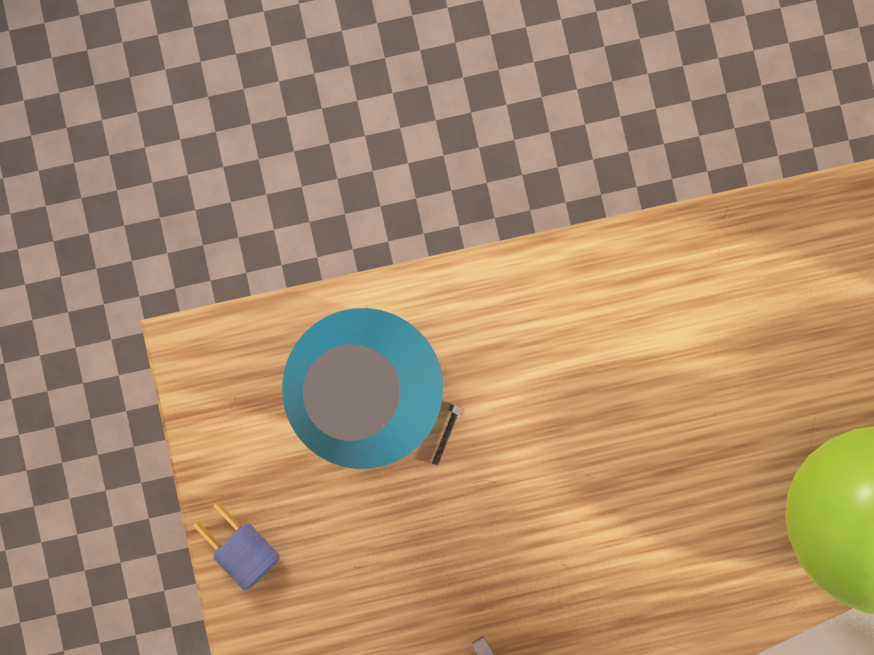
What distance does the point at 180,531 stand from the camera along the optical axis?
134.3 centimetres

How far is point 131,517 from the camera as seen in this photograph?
4.410 feet

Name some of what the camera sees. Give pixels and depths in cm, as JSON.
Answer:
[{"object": "bolt", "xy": [447, 432], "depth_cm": 46.6}, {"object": "plug", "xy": [242, 552], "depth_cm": 45.2}]

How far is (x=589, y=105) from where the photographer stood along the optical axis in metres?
1.361

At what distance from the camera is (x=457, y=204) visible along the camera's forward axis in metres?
1.357

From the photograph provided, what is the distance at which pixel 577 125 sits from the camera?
136.0 centimetres

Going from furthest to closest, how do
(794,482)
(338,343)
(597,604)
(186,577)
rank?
(186,577) → (597,604) → (794,482) → (338,343)

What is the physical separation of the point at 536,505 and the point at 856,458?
0.461 feet

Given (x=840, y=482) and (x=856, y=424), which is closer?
(x=840, y=482)

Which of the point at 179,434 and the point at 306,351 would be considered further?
the point at 179,434

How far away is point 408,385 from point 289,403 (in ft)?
0.152

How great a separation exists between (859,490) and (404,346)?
199 mm

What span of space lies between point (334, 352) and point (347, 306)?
16.0 centimetres

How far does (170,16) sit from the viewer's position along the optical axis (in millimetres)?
1366

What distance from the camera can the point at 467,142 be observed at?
136.0 centimetres

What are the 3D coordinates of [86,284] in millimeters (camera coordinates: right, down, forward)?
(-471, -57, 1354)

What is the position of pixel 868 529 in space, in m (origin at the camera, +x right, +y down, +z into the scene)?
(0.171, 0.080, 0.400)

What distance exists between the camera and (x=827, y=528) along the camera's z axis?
0.410 metres
